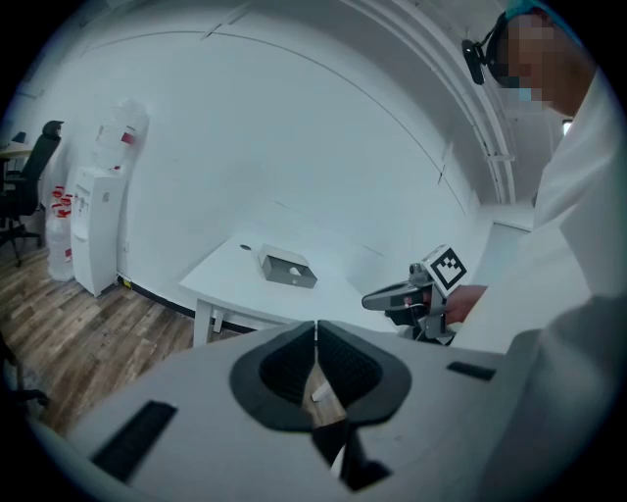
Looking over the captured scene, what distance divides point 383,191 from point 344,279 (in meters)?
0.730

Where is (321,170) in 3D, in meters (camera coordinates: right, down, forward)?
(0.054, -0.502, 0.866)

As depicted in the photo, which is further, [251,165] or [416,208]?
[416,208]

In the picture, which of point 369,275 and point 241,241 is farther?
point 369,275

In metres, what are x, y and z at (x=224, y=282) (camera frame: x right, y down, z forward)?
(-0.272, 0.103, 0.411)

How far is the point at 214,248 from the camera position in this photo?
816 mm

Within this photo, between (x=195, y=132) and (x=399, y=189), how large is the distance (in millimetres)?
1472

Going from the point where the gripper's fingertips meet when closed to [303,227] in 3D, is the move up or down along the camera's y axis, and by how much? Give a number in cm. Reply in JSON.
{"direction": "up", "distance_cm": 19.3}

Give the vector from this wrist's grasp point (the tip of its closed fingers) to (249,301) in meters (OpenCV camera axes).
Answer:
(-0.191, 0.095, 0.282)

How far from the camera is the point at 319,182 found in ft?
2.912

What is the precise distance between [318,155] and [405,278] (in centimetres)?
136.4

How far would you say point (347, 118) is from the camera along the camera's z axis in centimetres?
79.9

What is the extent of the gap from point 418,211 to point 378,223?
1.608 ft

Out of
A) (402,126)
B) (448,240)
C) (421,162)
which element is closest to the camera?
(402,126)

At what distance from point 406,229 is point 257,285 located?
1265 mm

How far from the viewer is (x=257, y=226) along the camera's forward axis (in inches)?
33.97

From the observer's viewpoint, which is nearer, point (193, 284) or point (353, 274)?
point (193, 284)

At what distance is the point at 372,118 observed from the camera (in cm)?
83.4

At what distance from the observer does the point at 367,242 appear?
1102 mm

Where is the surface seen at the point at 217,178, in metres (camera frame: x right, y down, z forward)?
(-0.553, -0.408, 0.718)

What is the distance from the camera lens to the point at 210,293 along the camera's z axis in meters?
0.336

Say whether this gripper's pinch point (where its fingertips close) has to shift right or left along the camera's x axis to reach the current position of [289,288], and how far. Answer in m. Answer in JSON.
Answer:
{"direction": "left", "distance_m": 0.104}

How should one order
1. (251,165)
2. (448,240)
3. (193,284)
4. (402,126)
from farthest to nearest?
(448,240), (402,126), (251,165), (193,284)

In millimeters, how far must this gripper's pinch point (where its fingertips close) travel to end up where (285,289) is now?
474

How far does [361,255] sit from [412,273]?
880mm

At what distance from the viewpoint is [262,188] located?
80.8 centimetres

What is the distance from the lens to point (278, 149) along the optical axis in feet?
2.514
